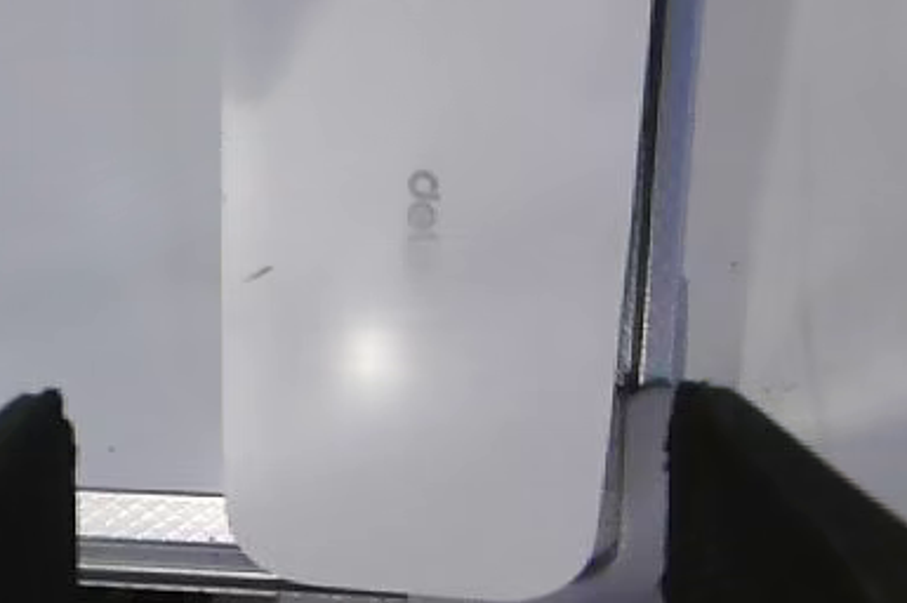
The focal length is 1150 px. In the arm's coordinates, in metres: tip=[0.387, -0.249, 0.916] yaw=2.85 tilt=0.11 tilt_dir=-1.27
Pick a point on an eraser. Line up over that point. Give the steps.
Eraser: pixel (429, 170)
Where the gripper would land: (381, 270)
Error right in the image ≈ 0.007 m
Error up in the image ≈ 0.016 m
Image right, in the arm's axes = (cos(yaw), sin(yaw)) = (cos(2.85), sin(2.85)) = (-0.958, 0.287)
Image up, in the arm's axes = (-sin(yaw), cos(yaw)) = (-0.287, -0.958)
Move = error right × image right + error up × image up = 0.007 × (-0.958, 0.287) + 0.016 × (-0.287, -0.958) = (-0.011, -0.013) m
New position = tip + move = (0.387, -0.249) + (-0.011, -0.013) = (0.376, -0.262) m
Distance to move = √((-0.011)² + (-0.013)²) = 0.017 m
Lined up before the move (within 0.02 m)? 0.017 < 0.02, so yes
